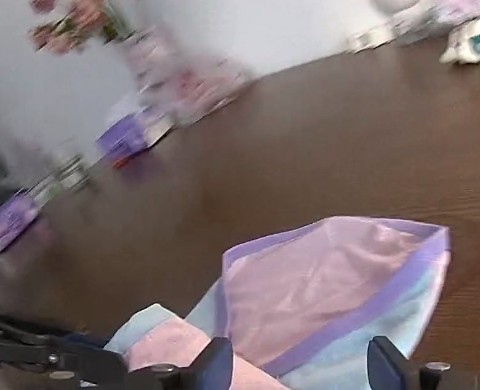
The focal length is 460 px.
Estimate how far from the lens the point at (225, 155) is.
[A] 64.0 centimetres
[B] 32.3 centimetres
[A] 64.0 centimetres
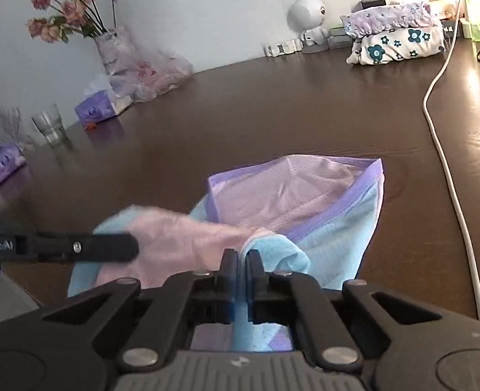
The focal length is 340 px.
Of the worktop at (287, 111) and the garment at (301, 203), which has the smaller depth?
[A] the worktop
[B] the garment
[B] the garment
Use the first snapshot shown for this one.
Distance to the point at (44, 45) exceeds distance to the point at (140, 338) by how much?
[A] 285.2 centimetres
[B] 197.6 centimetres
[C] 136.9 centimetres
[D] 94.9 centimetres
[D] 94.9 centimetres
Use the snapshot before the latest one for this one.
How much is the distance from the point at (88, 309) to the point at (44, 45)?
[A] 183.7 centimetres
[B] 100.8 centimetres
[B] 100.8 centimetres
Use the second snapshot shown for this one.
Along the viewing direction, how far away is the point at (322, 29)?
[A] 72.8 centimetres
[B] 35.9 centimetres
[A] 72.8 centimetres
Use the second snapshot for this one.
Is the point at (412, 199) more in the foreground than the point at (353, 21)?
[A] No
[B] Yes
[B] Yes
